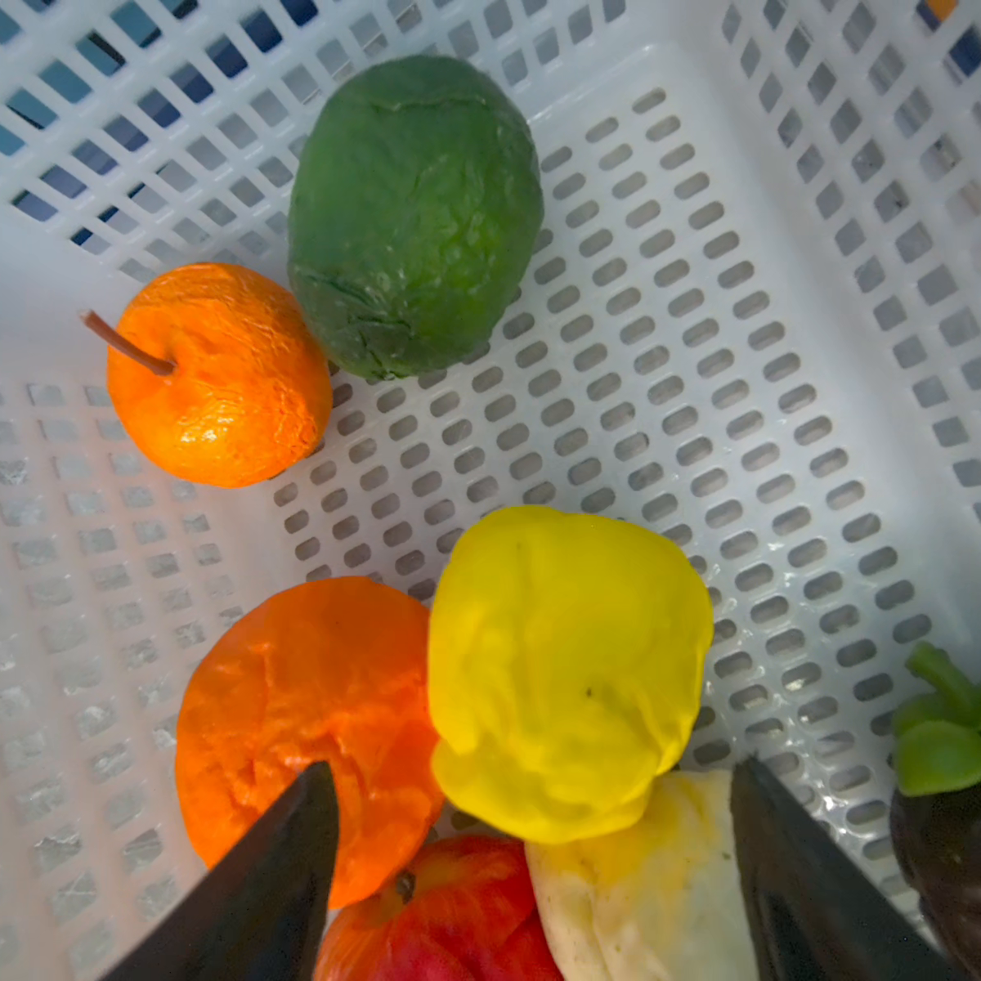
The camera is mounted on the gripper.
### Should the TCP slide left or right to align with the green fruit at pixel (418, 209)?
Left.

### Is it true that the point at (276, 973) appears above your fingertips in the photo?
No.

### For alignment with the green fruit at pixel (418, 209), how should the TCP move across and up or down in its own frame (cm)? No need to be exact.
2cm to the left, 8cm up.

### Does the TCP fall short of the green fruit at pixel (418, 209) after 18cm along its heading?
No.

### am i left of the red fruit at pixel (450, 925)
No.

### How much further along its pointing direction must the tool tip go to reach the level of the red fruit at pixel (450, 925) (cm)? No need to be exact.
About 1cm.

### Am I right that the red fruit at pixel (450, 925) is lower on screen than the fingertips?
Yes.

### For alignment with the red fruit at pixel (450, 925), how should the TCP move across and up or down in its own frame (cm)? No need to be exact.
2cm to the left, 6cm down.

